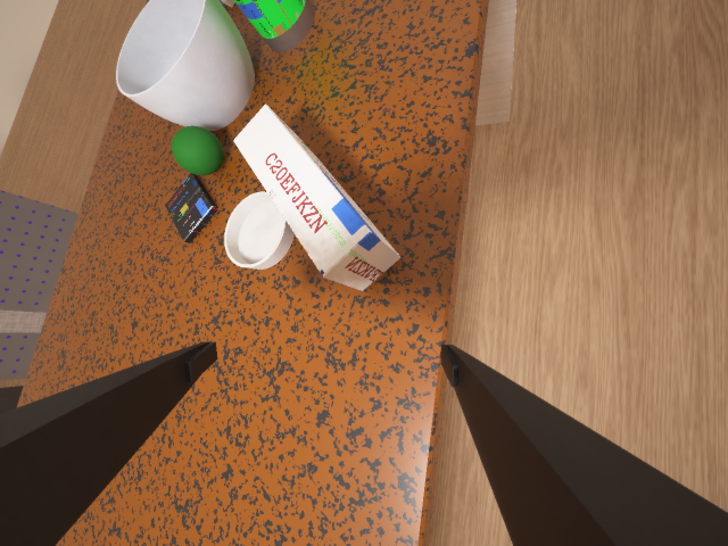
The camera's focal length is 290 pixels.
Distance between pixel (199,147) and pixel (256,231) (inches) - 3.6 inches
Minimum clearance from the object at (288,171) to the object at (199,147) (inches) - 2.6 inches
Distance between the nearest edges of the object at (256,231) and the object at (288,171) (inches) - 0.3 inches
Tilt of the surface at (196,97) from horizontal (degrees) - 84 degrees
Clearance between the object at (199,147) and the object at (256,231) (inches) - 2.2 inches
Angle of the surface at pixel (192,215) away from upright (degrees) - 90 degrees
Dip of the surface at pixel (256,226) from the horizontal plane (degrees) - 0 degrees
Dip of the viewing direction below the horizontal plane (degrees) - 63 degrees
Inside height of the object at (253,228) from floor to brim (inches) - 0.5 inches
